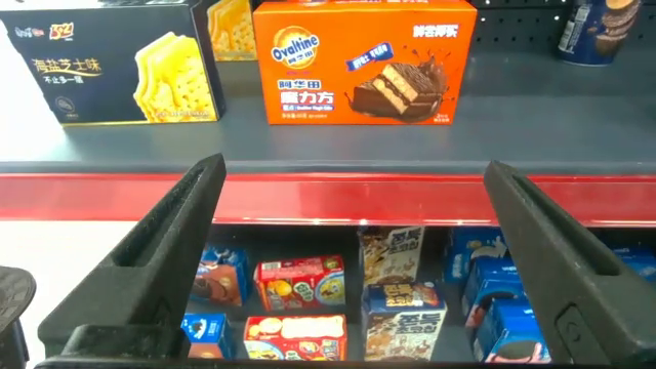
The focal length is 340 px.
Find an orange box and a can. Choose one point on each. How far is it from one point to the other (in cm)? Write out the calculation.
Orange box: pixel (363, 59), depth ≈ 27.9 cm
Can: pixel (602, 18), depth ≈ 40.3 cm
Offset in the image plane ≈ 31.1 cm
Depth offset = 40.3 - 27.9 = 12.4 cm
Total distance = √(offset in the image plane² + depth offset²) = √(31.1² + 12.4²) = 33.5 cm
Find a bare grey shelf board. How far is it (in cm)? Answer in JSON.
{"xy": [555, 117], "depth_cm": 33.0}
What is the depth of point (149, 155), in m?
0.287
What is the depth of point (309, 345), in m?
0.483
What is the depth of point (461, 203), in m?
0.262
